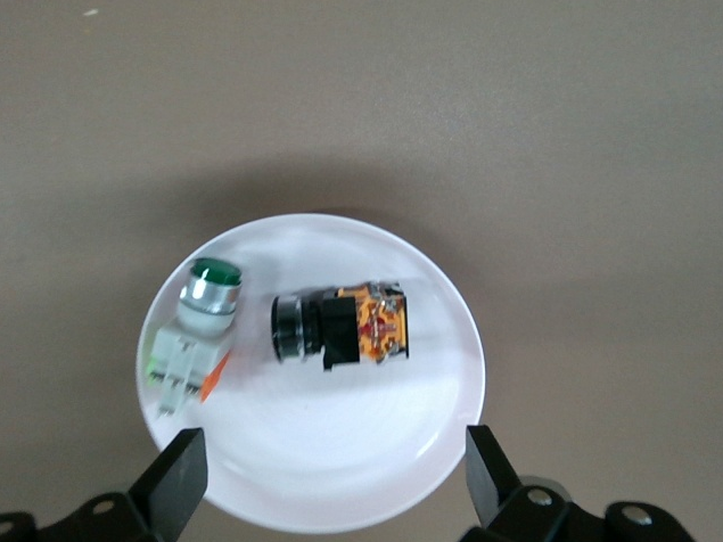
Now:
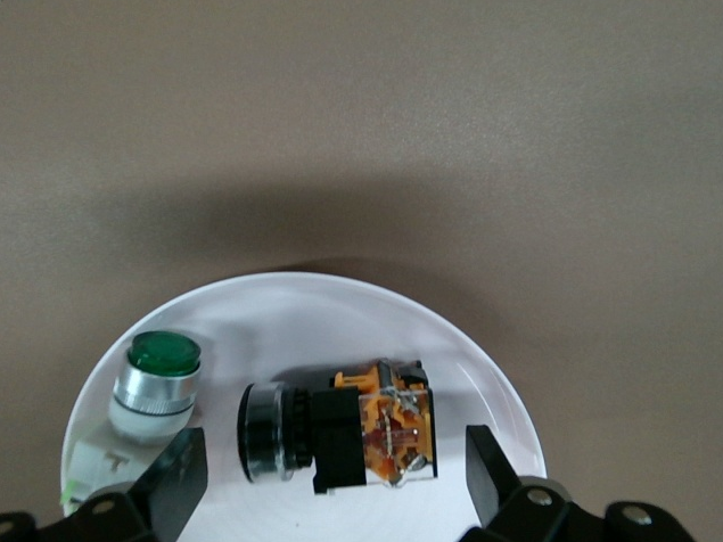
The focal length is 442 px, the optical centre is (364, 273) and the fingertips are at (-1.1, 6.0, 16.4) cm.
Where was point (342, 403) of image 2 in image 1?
[344, 305]
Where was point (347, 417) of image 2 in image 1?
[347, 314]
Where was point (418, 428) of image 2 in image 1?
[396, 324]
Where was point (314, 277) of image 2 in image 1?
[322, 218]
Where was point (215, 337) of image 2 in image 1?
[250, 264]
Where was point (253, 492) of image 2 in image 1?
[280, 374]
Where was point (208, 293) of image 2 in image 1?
[246, 230]
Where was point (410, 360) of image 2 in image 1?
[391, 281]
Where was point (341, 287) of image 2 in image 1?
[342, 227]
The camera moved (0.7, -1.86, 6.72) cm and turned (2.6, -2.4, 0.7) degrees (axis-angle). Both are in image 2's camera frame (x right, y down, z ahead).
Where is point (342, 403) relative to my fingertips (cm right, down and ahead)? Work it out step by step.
Match in image 1: (344, 305)
Lens distortion: small
Corrected for the turn = (344, 305) rotated by (-2.6, 2.4, -0.7) degrees = (363, 325)
Parallax in y = 325 - 403 = -78 px
Pixels from centre = 325 - 273 = 52 px
Depth = (focal length × move down - pixels from centre × move ahead) / parallax = (442 × (-1.86) - 52 × 6.72) / (-78) = (-822.12 - 349.44) / (-78) = -1171.56 / (-78) = 15.0 cm
Right of the camera = (x - centre x) × depth / focal length = (342 - 364) × 15.0 / 442 = -0.7 cm
Down from the camera = (y - centre y) × depth / focal length = (403 - 273) × 15.0 / 442 = 4.4 cm
From the fingertips = (right, down, depth) - fingertips = (-0.7, 4.4, 15.0) - (-1.1, 6.0, 16.4) = (0.4, -1.6, -1.4) cm
If I closed now, would that point be between the fingertips? maybe
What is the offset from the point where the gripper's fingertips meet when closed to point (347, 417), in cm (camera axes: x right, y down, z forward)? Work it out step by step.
Match in image 1: (347, 314)
Lens distortion: small
Corrected for the turn = (347, 314) rotated by (-2.6, 2.4, -0.7) degrees = (366, 334)
Parallax in y = 334 - 417 = -83 px
Pixels from centre = 334 - 273 = 61 px
Depth = (focal length × move down - pixels from centre × move ahead) / parallax = (442 × (-1.86) - 61 × 6.72) / (-83) = (-822.12 - 409.92) / (-83) = -1232.04 / (-83) = 14.8 cm
Right of the camera = (x - centre x) × depth / focal length = (347 - 364) × 14.8 / 442 = -0.6 cm
Down from the camera = (y - centre y) × depth / focal length = (417 - 273) × 14.8 / 442 = 4.8 cm
From the fingertips = (right, down, depth) - fingertips = (-0.6, 4.8, 14.8) - (-1.1, 6.0, 16.4) = (0.5, -1.2, -1.6) cm
If I closed now, would that point be between the fingertips? maybe
